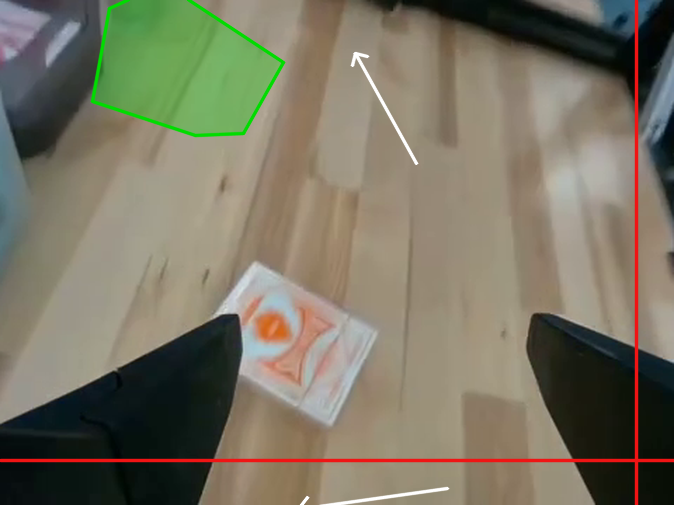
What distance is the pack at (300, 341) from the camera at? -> 27.2 cm.
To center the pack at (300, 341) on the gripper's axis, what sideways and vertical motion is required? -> 4.1 cm to the left, 8.5 cm down.
